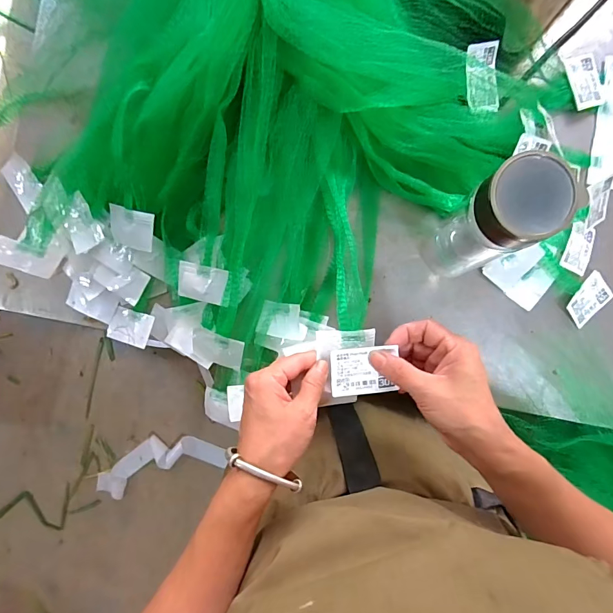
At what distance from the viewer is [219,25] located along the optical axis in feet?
1.207

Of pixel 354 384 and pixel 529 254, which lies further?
pixel 529 254

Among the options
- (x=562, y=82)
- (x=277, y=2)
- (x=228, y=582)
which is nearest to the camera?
(x=228, y=582)

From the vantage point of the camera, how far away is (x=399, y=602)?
7.48 inches

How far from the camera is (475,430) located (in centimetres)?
27.3

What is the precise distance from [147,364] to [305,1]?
1.123 m

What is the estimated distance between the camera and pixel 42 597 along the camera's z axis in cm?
125.1

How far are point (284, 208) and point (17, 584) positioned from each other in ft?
5.244

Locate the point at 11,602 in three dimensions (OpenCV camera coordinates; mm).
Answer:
(-952, 965, 1256)

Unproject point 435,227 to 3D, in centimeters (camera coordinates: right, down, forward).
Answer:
(15.9, -9.4, 47.1)

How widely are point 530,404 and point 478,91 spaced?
0.359m

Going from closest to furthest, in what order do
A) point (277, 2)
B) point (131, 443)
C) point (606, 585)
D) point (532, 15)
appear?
point (606, 585), point (277, 2), point (532, 15), point (131, 443)

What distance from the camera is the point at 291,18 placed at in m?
0.373

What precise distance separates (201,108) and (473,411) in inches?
14.29

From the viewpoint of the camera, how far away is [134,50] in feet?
1.312

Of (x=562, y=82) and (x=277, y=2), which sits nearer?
(x=277, y=2)

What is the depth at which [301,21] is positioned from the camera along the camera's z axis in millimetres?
373

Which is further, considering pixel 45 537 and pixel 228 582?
pixel 45 537

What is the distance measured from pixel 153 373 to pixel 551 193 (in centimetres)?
122.4

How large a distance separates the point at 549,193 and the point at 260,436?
0.275m

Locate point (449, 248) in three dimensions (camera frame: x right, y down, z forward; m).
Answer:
(0.173, -0.068, 0.462)

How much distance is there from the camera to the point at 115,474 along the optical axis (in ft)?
4.139

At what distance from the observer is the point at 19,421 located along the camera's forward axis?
1312 millimetres
